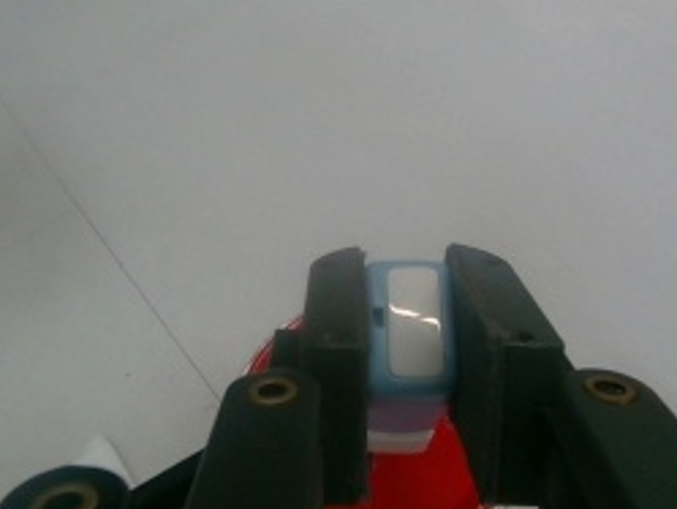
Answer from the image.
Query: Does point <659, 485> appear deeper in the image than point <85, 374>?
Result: no
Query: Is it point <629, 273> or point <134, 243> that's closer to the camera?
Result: Point <629, 273>, by the look of it.
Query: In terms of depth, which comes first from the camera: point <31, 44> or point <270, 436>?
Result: Point <270, 436>, by the look of it.
